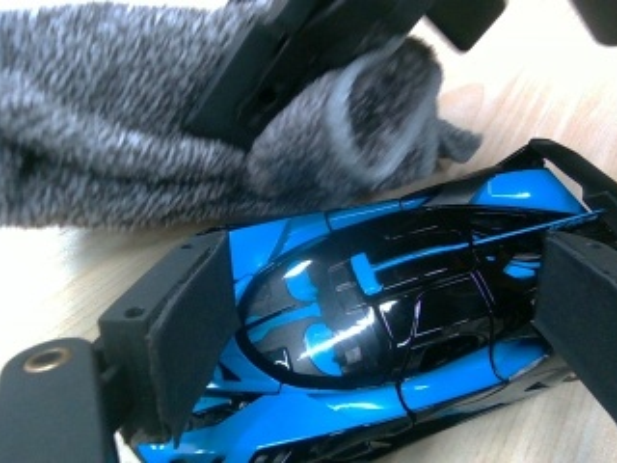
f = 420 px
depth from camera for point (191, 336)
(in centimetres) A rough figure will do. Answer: 7
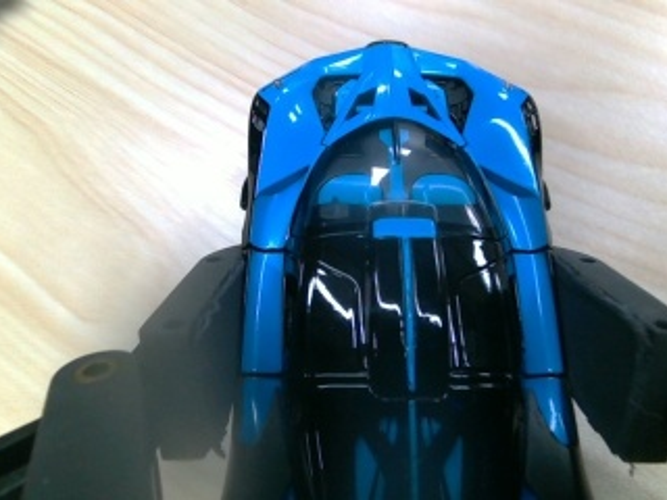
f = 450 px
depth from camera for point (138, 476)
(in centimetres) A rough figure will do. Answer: 5
